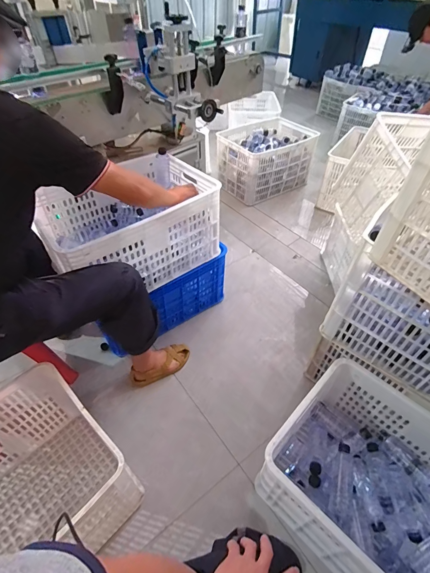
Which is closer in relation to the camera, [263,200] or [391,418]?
[391,418]

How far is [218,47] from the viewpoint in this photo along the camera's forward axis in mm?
1412

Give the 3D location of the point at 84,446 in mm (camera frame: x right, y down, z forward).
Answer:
(-460, 566, 1085)

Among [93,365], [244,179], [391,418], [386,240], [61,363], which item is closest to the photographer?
[386,240]

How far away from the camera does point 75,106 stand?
3.749 ft

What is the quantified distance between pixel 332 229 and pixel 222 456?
118.7 centimetres

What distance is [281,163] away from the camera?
6.708ft

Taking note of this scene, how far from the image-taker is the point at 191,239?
1.160 metres

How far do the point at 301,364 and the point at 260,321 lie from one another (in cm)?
30.2

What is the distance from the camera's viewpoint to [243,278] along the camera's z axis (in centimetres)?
170.3

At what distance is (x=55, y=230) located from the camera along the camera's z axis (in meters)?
1.226

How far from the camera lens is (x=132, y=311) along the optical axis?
97.9cm

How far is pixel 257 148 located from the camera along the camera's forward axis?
217.9 centimetres

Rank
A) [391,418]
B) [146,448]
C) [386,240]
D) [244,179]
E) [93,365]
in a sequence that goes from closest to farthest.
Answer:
[386,240] < [391,418] < [146,448] < [93,365] < [244,179]

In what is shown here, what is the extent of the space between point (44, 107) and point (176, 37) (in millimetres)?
540

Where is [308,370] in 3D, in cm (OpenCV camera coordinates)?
(37.8, 34.1, 124.9)

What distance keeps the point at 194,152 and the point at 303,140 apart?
0.866 m

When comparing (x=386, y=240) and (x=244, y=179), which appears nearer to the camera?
(x=386, y=240)

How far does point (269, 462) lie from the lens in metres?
0.761

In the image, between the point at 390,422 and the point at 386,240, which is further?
the point at 390,422

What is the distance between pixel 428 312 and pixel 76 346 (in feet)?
4.371

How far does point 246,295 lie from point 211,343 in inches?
13.86

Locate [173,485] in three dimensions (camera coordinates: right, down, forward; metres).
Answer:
(-0.137, 0.662, 1.024)
